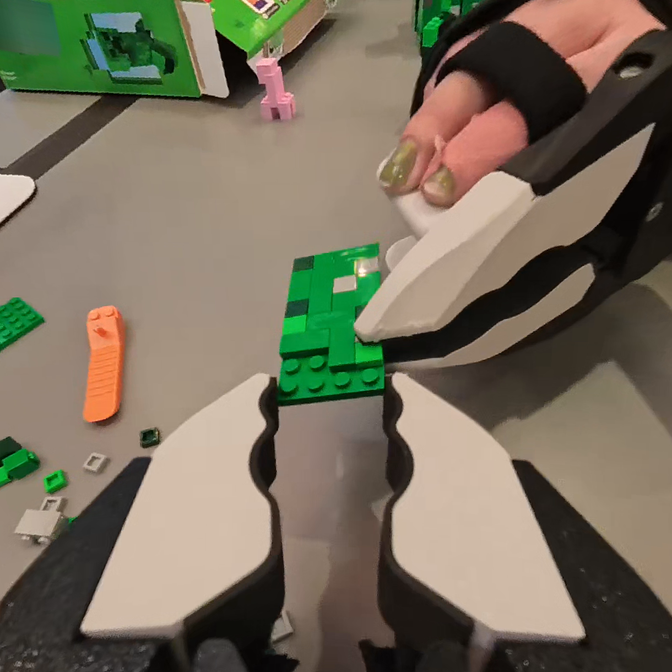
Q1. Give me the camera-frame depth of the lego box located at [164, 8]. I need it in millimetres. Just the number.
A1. 412

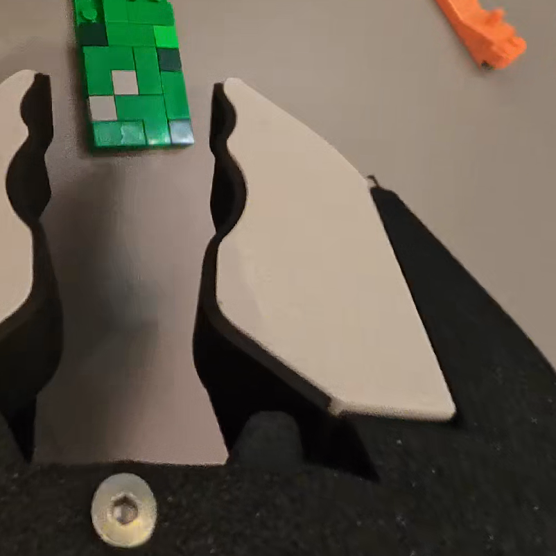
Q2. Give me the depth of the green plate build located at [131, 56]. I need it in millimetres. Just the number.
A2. 155

